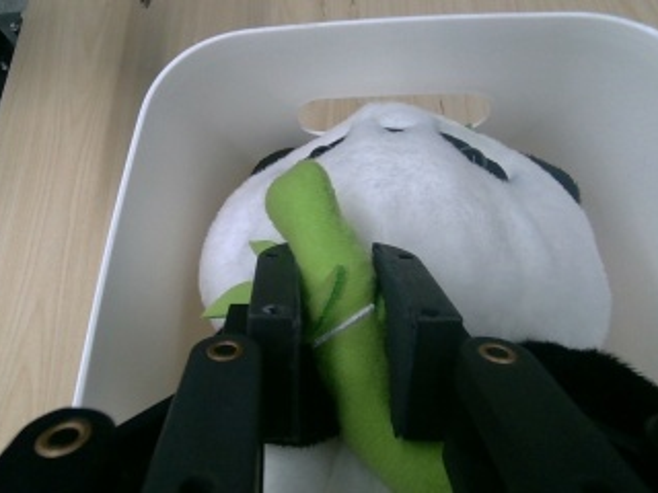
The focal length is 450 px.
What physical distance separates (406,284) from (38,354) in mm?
275

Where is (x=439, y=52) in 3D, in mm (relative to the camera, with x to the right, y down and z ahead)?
(40, -72, 169)

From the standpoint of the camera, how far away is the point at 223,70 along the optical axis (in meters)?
0.168

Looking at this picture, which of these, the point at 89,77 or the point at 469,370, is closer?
the point at 469,370

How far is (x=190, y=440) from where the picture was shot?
0.164 feet

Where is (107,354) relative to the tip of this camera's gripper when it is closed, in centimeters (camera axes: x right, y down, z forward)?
(-6.6, 2.6, 1.7)

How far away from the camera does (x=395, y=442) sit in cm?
8.1

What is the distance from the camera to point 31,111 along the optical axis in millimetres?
332

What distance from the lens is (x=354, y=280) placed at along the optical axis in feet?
0.296

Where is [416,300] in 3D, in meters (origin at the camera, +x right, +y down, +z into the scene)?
(0.015, 0.009, 0.078)

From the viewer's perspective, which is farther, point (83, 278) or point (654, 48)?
point (83, 278)

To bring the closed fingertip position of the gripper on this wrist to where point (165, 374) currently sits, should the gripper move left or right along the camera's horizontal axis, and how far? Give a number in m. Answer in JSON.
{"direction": "left", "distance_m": 0.061}

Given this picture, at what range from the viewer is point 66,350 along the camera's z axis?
26.6 cm

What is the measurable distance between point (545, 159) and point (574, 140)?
0.063 ft

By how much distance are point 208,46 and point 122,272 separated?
0.086 m

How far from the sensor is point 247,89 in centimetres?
18.1

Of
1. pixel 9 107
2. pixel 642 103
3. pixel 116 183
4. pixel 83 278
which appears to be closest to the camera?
pixel 642 103

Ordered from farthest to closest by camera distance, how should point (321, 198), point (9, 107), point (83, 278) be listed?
point (9, 107) → point (83, 278) → point (321, 198)

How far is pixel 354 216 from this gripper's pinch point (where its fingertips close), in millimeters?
18

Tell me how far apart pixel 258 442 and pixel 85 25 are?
0.427 meters

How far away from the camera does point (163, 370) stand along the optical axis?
0.165 meters

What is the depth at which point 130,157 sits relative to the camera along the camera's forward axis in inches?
5.53

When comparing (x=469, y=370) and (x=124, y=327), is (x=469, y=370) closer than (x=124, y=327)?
Yes

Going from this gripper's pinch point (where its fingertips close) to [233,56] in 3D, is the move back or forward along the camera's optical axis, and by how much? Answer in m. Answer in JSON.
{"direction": "forward", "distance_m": 0.052}

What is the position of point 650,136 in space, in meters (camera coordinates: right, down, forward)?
(0.110, -0.038, 0.163)

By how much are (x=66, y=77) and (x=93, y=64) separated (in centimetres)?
2.4
